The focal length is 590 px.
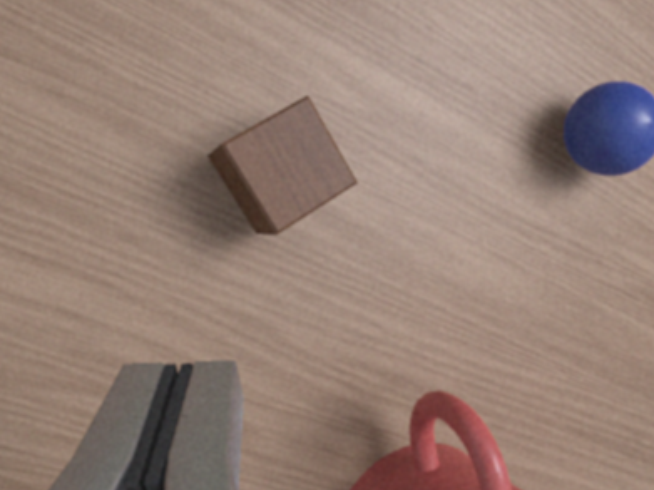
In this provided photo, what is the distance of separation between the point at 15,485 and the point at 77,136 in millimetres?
122

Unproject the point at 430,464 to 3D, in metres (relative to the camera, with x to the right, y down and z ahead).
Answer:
(0.041, 0.087, 0.230)

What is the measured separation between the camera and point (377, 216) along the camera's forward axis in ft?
0.811

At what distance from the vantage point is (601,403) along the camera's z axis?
0.950 feet

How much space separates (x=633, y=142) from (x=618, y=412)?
0.141 m

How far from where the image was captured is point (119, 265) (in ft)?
0.708

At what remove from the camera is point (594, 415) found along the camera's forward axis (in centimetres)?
28.8

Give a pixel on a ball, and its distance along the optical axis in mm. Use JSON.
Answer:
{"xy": [614, 127], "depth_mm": 241}

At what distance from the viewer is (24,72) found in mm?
205

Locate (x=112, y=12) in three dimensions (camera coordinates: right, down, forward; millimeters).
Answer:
(-75, -82, 213)

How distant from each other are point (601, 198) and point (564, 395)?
100mm

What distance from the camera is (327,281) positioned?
9.49 inches

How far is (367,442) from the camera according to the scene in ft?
0.816

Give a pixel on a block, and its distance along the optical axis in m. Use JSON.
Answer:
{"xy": [283, 168], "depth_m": 0.198}

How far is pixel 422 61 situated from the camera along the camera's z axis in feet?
0.827
